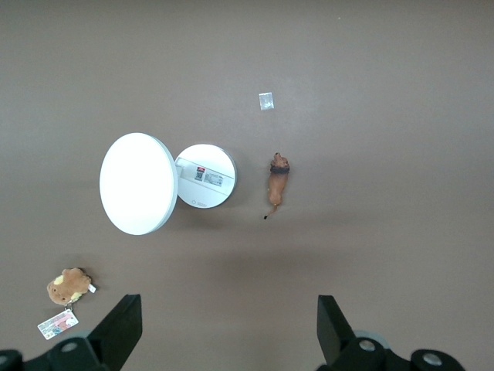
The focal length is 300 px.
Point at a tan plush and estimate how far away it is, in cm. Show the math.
Location: (67, 287)
Opposite edges: (59, 276), (79, 297)
Span in the image = √((79 - 59)² + (297 - 276)²) = 29 px
True span ≈ 5.8 cm
Depth = focal length × true span / span in the image = 300 × 5.8 / 29 = 60.0 cm
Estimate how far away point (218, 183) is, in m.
0.552
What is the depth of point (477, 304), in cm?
57.4
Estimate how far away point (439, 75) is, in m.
0.528
